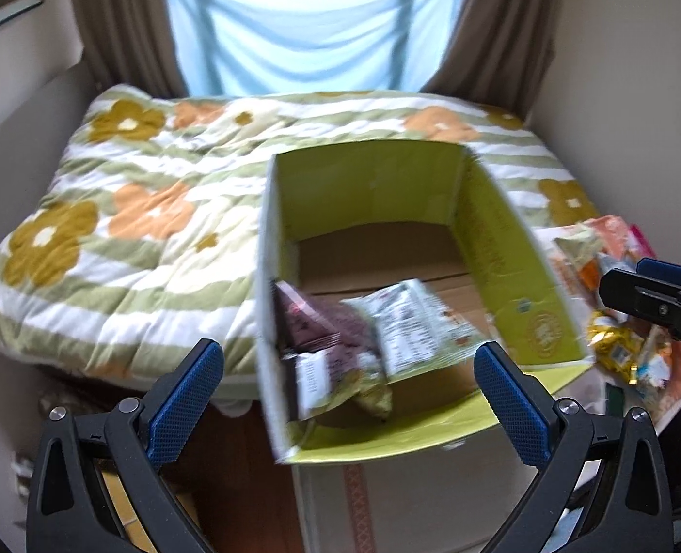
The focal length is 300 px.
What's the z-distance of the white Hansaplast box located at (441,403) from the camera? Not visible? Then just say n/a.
n/a

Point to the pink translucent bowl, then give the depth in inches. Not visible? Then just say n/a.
n/a

Point to a flowered quilt, then give the depth in inches. Not visible? Then just say n/a.
(147,214), 26.2 inches

